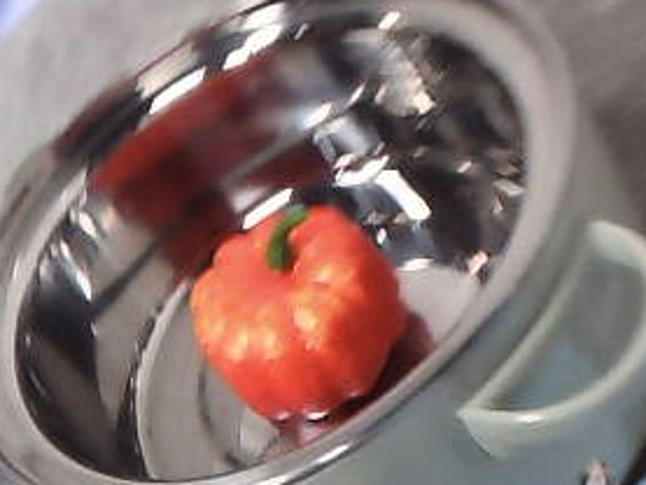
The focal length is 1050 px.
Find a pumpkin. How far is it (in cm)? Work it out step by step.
Position in the image: (299, 313)
Edges: (221, 379), (377, 249)
Size in pixels = √((377 - 221)² + (379 - 249)²) = 203 px
Physical size ≈ 7.4 cm
Depth = focal length × physical size / size in pixels = 1050 × 7.4 / 203 = 38.3 cm
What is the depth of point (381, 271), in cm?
38.3
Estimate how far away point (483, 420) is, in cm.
28.1
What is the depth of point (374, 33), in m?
0.399
